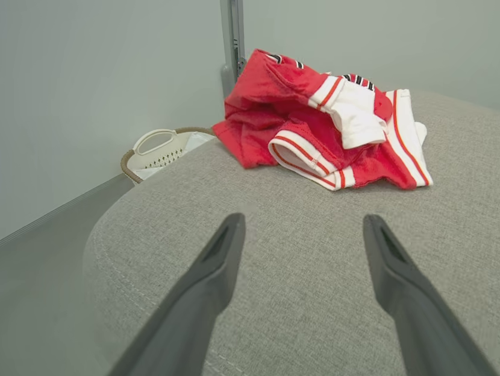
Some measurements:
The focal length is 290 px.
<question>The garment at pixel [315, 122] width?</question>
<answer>about 3.9 inches</answer>
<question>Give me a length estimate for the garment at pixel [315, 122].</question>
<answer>about 7.5 inches</answer>
